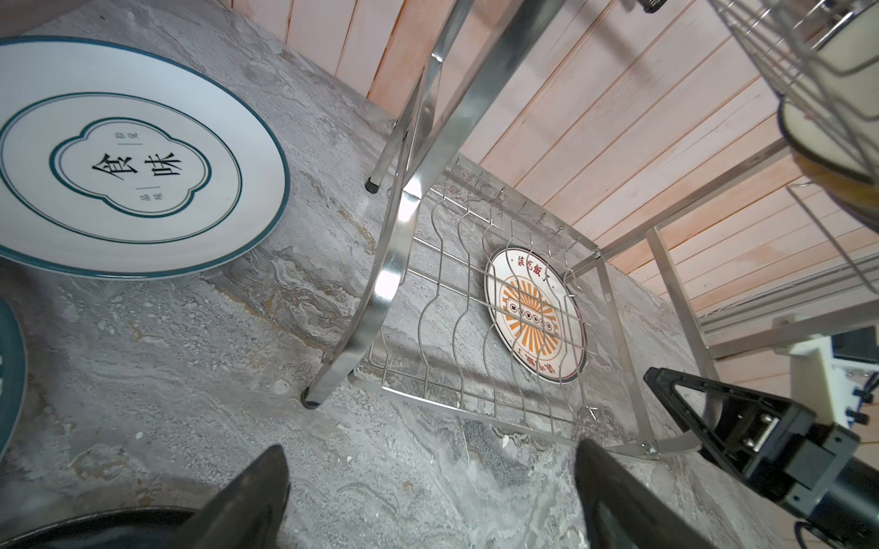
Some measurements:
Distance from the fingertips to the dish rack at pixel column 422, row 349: 21.0 cm.
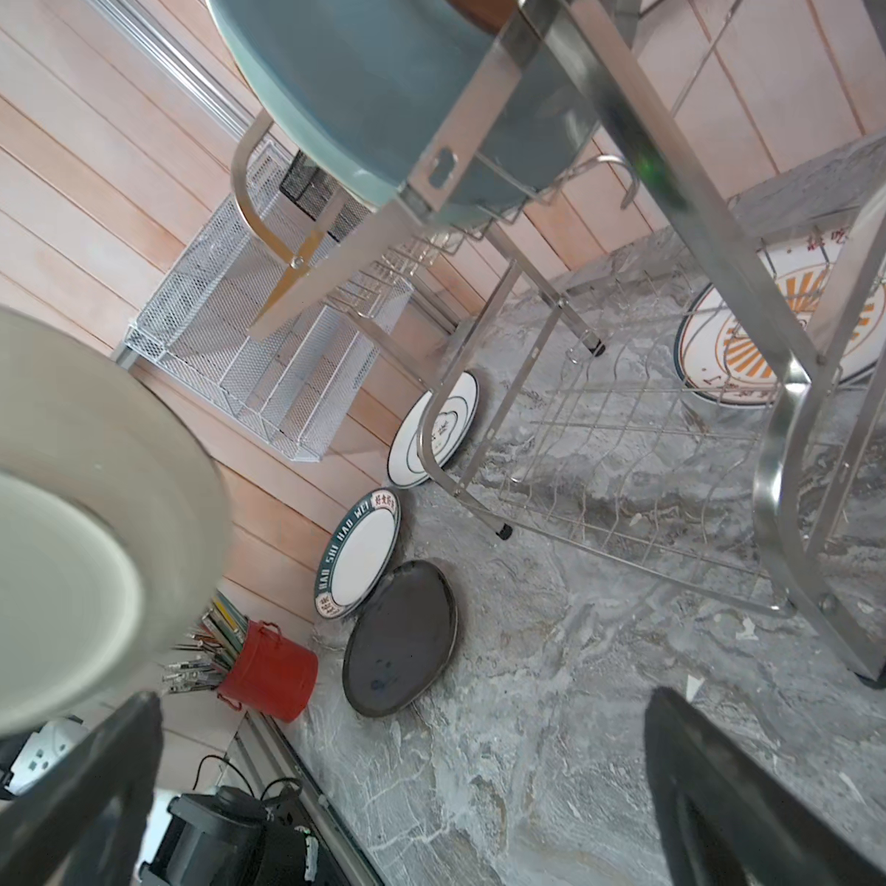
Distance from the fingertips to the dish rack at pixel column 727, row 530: 35.3 cm.
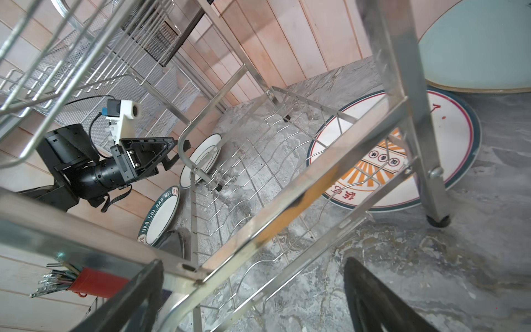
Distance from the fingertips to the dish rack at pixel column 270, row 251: 19.4 cm.
